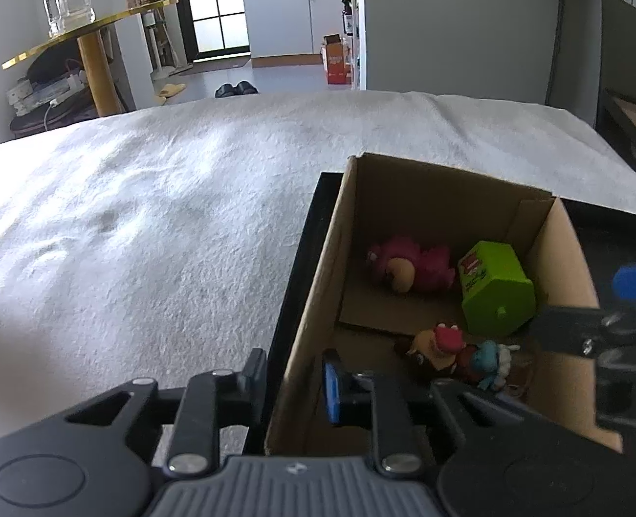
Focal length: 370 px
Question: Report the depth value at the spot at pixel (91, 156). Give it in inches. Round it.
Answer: 20

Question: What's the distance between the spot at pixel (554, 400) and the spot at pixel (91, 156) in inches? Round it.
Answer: 27

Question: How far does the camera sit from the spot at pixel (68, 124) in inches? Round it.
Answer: 42

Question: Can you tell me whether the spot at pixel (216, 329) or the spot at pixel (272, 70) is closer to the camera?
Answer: spot at pixel (216, 329)

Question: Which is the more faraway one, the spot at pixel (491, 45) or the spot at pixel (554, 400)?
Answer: spot at pixel (491, 45)

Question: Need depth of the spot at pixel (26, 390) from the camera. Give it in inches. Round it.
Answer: 8

